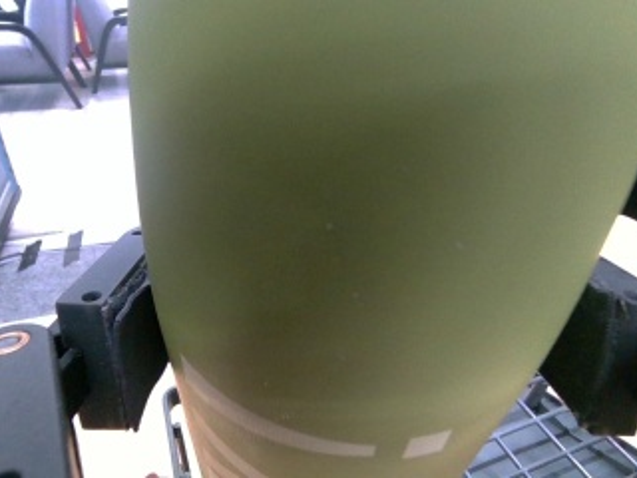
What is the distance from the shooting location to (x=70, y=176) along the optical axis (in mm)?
1936

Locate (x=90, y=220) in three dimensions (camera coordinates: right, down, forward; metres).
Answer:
(-0.903, -0.075, 1.647)

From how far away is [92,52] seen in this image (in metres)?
3.14

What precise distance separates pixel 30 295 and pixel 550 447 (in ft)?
4.69

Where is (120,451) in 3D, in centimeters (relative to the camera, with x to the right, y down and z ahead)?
(-11.7, 12.5, 24.6)

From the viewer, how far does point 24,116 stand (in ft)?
8.31

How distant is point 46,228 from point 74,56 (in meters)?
2.04

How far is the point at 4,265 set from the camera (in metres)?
1.36

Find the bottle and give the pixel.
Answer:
(387, 230)

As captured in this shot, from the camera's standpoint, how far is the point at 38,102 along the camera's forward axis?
2.75 metres

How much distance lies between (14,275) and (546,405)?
1543 mm

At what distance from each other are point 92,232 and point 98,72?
1.98 metres

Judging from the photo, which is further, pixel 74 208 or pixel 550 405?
pixel 74 208

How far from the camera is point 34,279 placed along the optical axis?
132.2 centimetres

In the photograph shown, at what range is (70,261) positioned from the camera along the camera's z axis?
1.42 m

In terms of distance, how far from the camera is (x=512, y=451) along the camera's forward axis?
9.34 inches
